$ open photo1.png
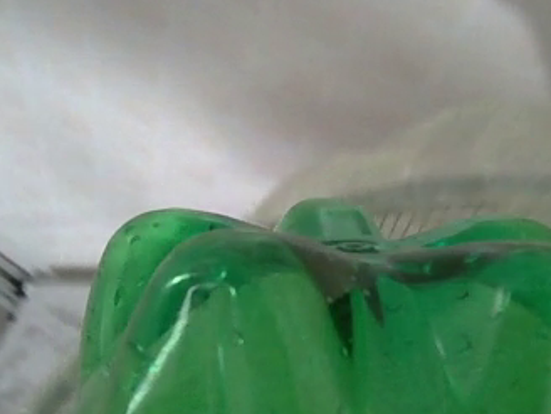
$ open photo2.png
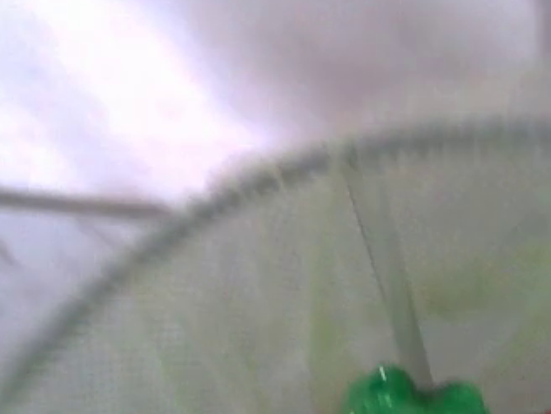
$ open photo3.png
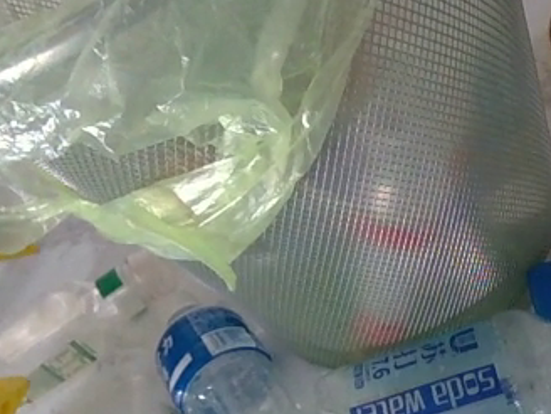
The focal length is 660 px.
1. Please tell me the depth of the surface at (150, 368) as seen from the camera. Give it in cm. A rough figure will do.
~44cm.
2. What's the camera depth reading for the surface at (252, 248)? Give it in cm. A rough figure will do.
~26cm.
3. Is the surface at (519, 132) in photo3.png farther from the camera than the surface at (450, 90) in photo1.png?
No.
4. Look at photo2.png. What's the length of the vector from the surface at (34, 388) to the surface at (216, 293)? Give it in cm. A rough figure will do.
~6cm.
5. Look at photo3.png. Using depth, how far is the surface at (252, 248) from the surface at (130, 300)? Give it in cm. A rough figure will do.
~28cm.
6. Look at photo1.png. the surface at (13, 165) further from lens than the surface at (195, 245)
Yes.
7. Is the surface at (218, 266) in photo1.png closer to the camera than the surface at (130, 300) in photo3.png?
Yes.
